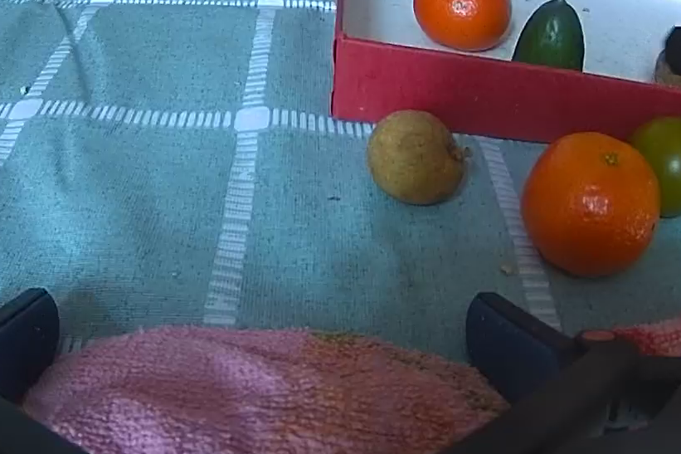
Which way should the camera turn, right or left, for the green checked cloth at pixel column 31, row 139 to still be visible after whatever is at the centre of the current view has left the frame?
left
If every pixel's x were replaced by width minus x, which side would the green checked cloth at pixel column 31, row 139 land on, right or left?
right
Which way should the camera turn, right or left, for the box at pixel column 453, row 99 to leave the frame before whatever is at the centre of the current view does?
left
